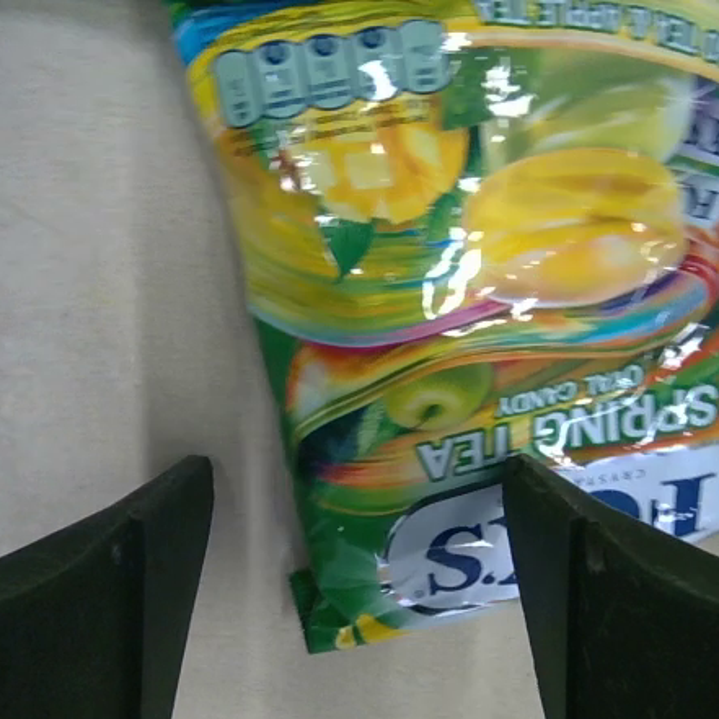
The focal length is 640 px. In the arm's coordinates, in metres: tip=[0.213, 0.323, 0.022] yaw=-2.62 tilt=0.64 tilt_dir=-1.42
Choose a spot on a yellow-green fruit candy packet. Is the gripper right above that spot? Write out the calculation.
Yellow-green fruit candy packet: pixel (504, 207)
Going straight down, the gripper lands at: (356, 467)
Gap right in the picture ~ 0.025 m
Gap up in the picture ~ 0.058 m
Picture right, in the arm's axes = (cos(yaw), sin(yaw)) = (cos(-2.62), sin(-2.62)) = (-0.867, -0.498)
Picture up, in the arm's axes = (-sin(yaw), cos(yaw)) = (0.498, -0.867)
Move = gap right * picture right + gap up * picture up = 0.025 * (-0.867, -0.498) + 0.058 * (0.498, -0.867) = (0.007, -0.063) m
New position = tip + move = (0.213, 0.323) + (0.007, -0.063) = (0.220, 0.260) m
Distance to move = sqrt(0.007**2 + (-0.063)**2) = 0.063 m
Lined up (within 0.02 m)? 0.063 >= 0.02, so no
